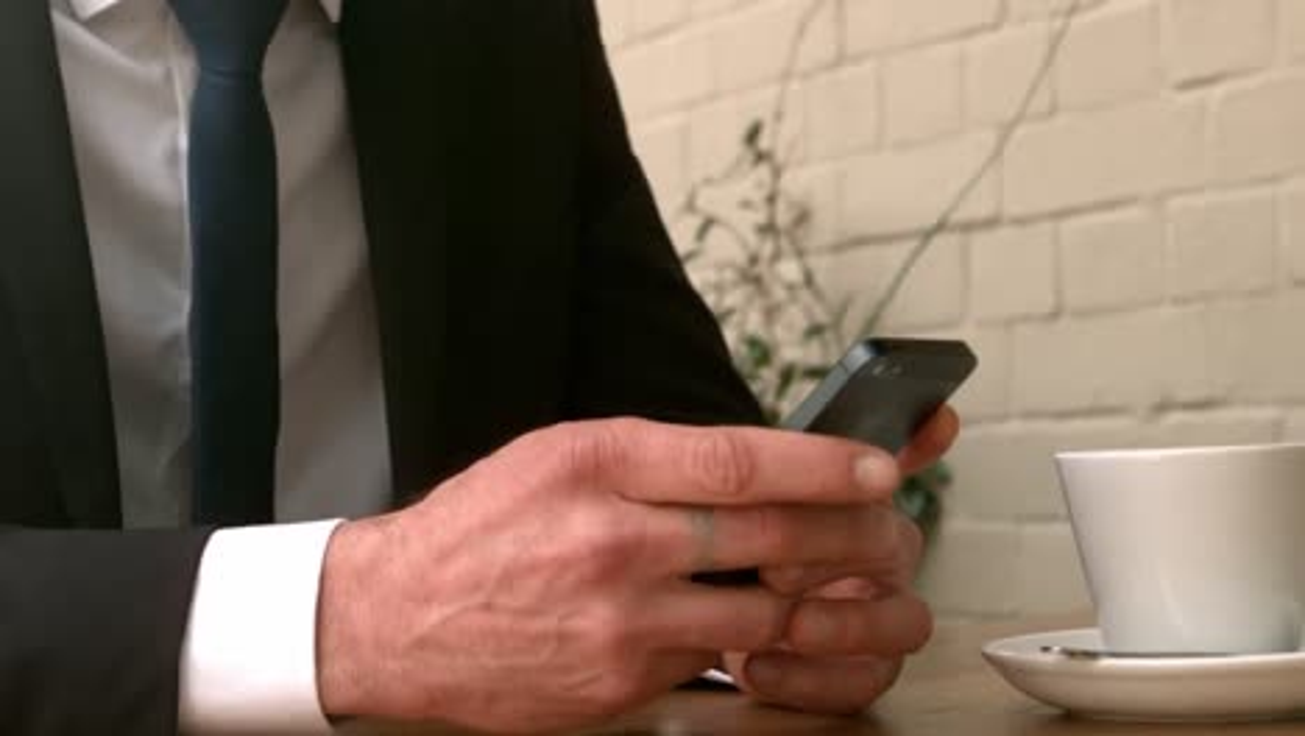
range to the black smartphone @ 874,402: 0.924 metres
